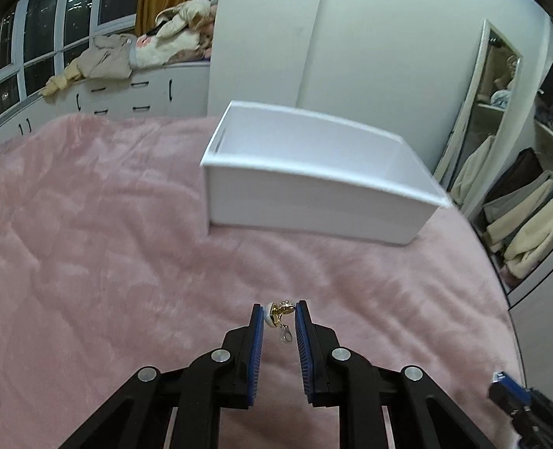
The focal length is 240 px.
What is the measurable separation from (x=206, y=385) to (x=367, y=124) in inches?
49.91

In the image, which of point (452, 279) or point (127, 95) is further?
point (127, 95)

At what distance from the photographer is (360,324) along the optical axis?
218 mm

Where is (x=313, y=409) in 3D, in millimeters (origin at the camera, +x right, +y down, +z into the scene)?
(32, 155, 156)

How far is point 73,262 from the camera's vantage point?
0.208 metres

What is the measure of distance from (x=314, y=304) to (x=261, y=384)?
97mm

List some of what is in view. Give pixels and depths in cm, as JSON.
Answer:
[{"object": "open white box", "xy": [312, 192], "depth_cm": 24.1}, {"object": "pink blanket", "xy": [97, 254], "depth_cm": 22.5}]

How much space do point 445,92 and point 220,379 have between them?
1.406 m

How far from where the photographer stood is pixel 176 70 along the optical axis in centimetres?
106.0

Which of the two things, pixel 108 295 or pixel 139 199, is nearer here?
pixel 108 295

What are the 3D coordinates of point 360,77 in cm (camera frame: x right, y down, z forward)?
(38.7, -69.8, 91.3)

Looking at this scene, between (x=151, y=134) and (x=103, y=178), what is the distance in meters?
0.168

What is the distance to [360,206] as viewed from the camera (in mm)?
255

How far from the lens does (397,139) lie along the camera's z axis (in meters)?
0.354

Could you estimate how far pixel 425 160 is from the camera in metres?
1.170

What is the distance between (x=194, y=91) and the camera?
3.814ft

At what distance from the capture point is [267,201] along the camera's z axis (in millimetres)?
254

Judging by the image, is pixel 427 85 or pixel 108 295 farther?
pixel 427 85
